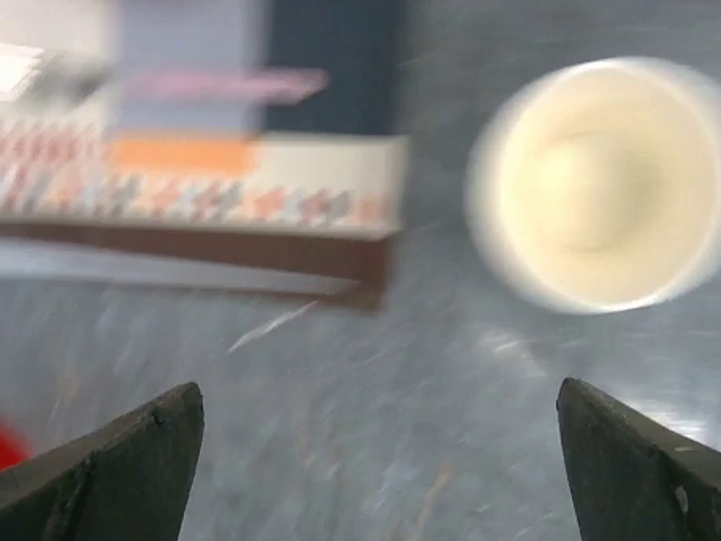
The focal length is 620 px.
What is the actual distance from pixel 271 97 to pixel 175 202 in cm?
9.1

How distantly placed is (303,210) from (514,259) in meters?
0.166

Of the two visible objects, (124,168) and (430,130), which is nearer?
(430,130)

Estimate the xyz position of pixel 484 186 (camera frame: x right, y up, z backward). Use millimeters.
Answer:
(67, 45, -339)

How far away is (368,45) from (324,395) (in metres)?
0.204

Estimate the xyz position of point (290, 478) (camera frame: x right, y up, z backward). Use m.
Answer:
(-0.045, -0.134, -0.395)

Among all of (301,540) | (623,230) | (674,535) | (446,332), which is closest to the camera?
(674,535)

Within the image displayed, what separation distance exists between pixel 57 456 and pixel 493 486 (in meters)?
0.304

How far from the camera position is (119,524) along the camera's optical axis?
100 millimetres

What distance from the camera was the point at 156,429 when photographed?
117 mm

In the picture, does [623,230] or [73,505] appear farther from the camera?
[623,230]

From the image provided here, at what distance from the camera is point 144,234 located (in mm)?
403

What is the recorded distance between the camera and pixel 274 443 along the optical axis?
1.296ft

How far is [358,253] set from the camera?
0.359 m

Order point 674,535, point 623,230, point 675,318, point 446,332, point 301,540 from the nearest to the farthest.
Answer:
point 674,535
point 623,230
point 675,318
point 446,332
point 301,540

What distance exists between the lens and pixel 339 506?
38.7cm

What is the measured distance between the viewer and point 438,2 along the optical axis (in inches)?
13.21

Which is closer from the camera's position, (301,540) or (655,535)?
(655,535)

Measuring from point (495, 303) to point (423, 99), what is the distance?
0.389 ft

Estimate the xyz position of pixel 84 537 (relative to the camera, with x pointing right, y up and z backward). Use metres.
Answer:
(-0.040, -0.039, -0.089)

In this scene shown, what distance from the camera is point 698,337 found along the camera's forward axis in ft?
1.031

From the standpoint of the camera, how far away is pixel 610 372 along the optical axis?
329mm

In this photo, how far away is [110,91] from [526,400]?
31.3cm
